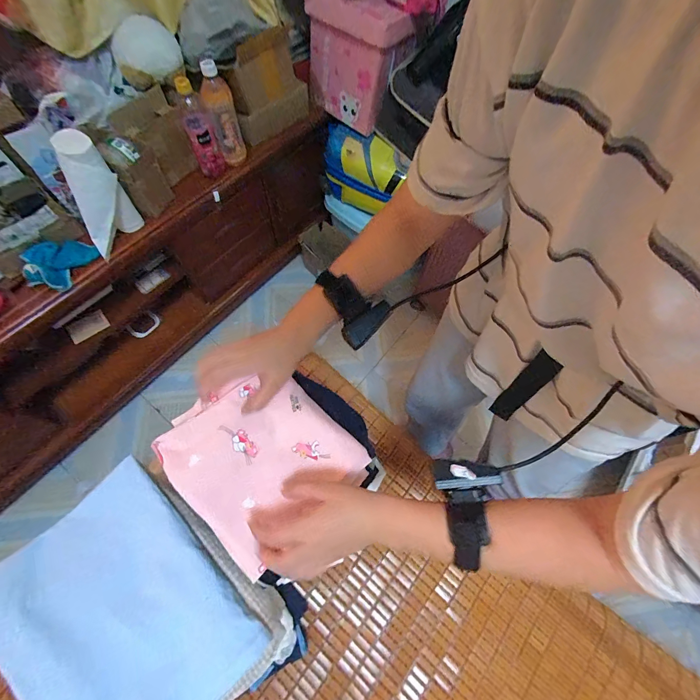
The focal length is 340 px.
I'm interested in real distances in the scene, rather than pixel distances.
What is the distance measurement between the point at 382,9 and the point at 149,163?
2.073 feet

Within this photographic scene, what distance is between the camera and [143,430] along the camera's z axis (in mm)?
1250

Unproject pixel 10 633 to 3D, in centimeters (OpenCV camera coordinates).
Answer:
(-41.0, 34.2, 41.6)

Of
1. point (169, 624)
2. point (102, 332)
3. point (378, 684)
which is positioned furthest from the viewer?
point (102, 332)

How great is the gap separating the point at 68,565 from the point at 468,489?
53.8 centimetres

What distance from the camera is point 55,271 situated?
0.711m

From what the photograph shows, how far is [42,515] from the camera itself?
110.1cm

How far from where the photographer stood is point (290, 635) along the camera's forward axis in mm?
519

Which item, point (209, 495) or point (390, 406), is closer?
point (209, 495)

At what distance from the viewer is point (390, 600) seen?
0.590 meters

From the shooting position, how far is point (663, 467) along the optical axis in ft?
0.828

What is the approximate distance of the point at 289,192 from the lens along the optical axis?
45.84 inches

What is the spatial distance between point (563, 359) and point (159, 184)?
2.907 ft

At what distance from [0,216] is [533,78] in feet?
3.029

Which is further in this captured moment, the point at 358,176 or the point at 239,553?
the point at 358,176

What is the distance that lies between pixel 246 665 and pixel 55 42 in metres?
1.119

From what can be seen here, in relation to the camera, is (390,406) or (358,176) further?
(390,406)

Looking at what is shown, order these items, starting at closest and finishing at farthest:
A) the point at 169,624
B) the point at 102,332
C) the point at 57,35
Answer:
the point at 169,624
the point at 57,35
the point at 102,332

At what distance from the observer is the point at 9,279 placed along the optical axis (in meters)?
0.728

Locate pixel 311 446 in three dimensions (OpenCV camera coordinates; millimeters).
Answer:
(-50, 125, 448)

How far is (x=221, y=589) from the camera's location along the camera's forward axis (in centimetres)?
44.4

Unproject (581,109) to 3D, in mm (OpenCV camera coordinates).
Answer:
(124, -129, 185)

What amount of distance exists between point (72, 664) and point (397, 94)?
47.80 inches
